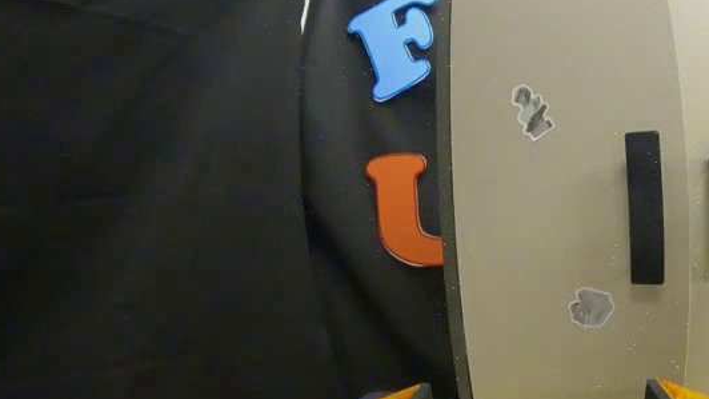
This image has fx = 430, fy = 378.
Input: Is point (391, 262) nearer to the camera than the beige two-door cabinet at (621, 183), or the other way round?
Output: Going with the beige two-door cabinet at (621, 183).
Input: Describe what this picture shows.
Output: A beige panel with a dark vertical handle and two grey stickers stands in front of black fabric, with a blue letter F and a partly hidden orange letter beside it.
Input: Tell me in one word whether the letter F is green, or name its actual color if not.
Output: Blue
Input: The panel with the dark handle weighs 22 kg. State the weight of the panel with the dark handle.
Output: 22 kg
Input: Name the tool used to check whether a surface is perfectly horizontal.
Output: A spirit level
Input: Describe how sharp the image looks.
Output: Slightly soft and grainy
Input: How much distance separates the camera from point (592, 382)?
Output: It's about 33.8 cm away.
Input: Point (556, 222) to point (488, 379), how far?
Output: Around 22.1 cm.
